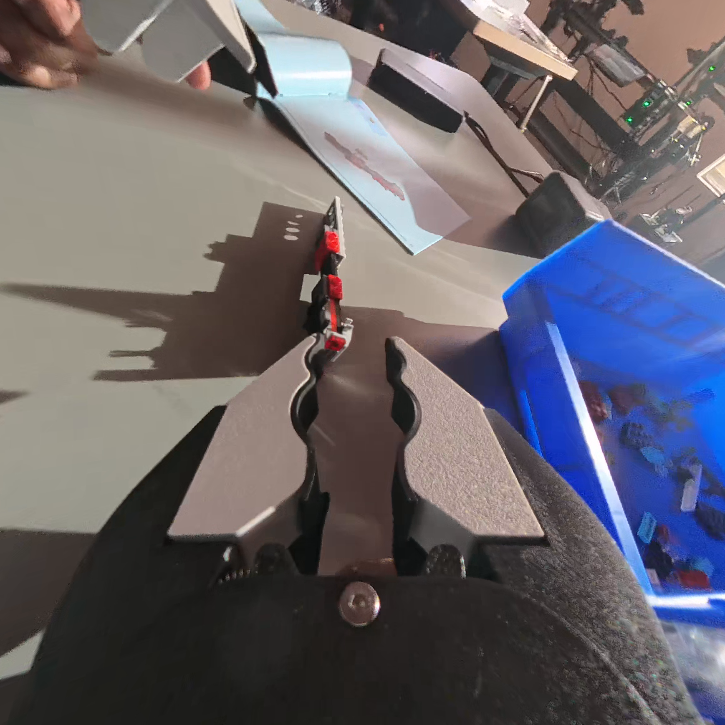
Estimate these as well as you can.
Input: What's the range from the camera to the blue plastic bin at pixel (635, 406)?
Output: approx. 12.4 inches
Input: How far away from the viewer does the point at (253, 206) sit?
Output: approx. 9.2 inches
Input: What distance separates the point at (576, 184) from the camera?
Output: approx. 15.0 inches
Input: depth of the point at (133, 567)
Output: approx. 2.2 inches
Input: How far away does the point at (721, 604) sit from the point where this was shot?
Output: approx. 5.7 inches
